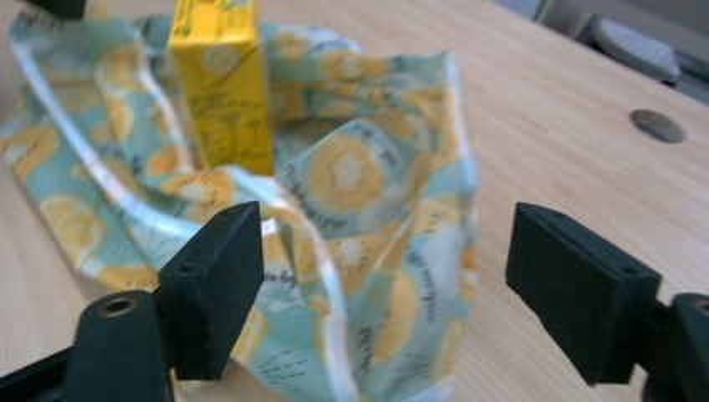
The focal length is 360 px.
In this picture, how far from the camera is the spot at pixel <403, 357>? 5.8 inches
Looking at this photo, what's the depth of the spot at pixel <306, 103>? 10.0 inches
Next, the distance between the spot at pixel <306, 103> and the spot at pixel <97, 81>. 5.6 inches
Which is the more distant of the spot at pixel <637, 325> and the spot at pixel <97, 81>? the spot at pixel <97, 81>
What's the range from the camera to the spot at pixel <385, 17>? 16.8 inches
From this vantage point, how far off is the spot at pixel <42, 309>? 7.4 inches
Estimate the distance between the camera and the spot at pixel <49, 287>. 7.7 inches
